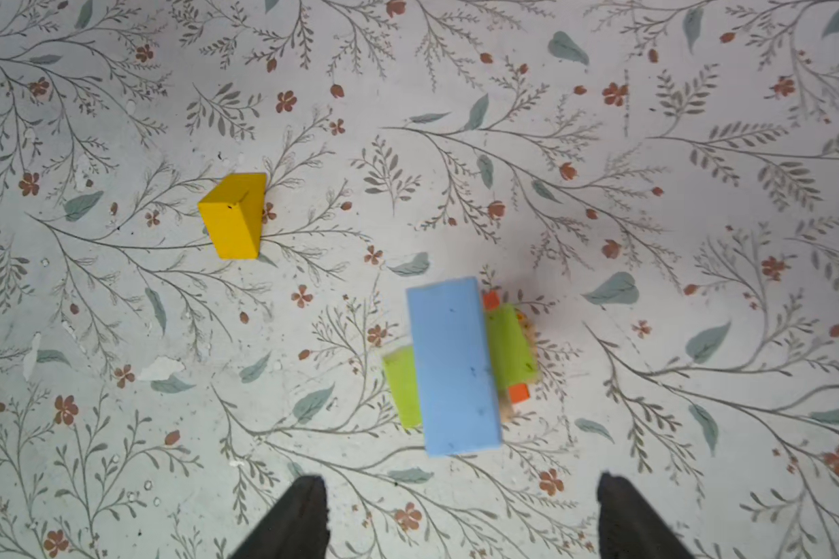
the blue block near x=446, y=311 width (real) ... 2.9 cm
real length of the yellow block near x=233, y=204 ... 5.6 cm
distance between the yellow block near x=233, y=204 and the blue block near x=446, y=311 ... 19.1 cm
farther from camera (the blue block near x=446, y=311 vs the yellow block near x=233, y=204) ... The yellow block
